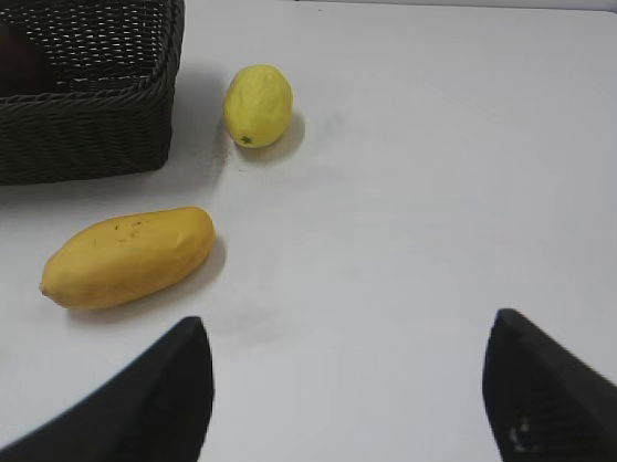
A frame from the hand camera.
The lemon at <257, 105> measures 5.9 centimetres across.
From where the picture was taken, the lemon at <257, 105> is about 46.3 centimetres away.
